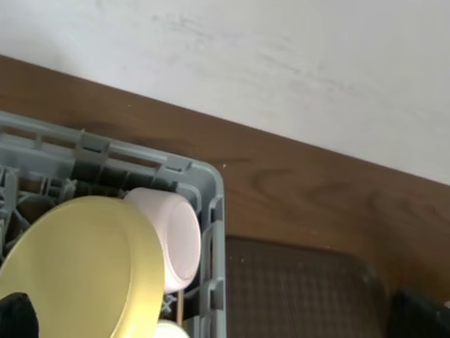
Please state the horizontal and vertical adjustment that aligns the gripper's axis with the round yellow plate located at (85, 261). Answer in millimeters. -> Go 99 millimeters left and 134 millimeters down.
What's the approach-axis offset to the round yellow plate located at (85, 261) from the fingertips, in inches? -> About 7.2 inches along the axis.
